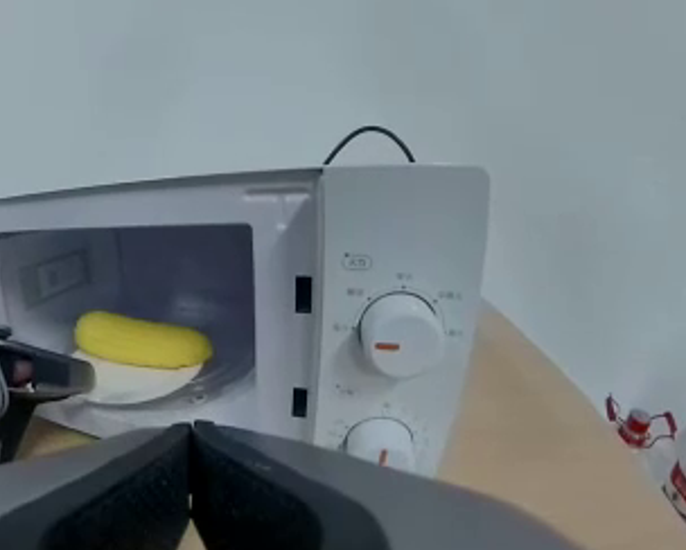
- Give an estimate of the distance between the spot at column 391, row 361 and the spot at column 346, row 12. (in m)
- 0.666 metres.
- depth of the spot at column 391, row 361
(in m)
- 0.158 metres.
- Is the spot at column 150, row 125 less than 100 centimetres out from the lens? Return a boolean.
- True
